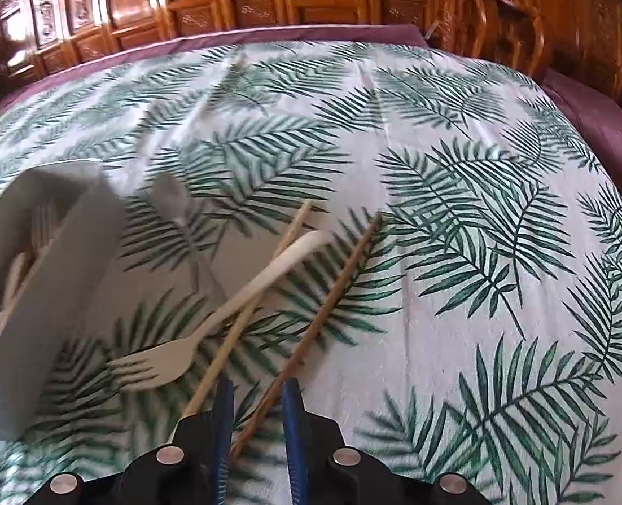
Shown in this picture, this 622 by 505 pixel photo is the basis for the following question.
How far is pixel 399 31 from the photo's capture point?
87.4cm

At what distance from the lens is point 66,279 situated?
17.5 cm

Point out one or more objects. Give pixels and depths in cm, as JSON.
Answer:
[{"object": "brown chopstick", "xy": [316, 319], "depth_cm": 18.5}, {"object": "tray", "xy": [74, 273], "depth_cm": 18.2}, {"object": "light chopstick", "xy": [249, 313], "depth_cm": 18.8}, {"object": "cream fork", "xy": [204, 330], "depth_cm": 17.8}]

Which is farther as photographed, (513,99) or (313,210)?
(513,99)

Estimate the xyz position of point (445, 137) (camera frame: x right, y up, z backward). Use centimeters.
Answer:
(13.1, 11.3, -30.6)

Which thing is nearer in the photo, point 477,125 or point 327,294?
point 327,294

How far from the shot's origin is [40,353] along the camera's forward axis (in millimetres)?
153

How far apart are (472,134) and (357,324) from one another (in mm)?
250

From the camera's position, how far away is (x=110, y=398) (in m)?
0.156

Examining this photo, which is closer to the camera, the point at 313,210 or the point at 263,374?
the point at 263,374

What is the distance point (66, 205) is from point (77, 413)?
179mm

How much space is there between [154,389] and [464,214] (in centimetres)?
23.5

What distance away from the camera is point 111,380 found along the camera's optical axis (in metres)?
0.163

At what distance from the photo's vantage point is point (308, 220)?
23.5cm

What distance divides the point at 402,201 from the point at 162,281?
0.175 metres

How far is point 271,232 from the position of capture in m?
0.229

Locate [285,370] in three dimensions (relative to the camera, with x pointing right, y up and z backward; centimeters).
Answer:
(-1.2, -5.9, -16.7)

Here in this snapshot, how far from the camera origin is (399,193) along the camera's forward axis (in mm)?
253
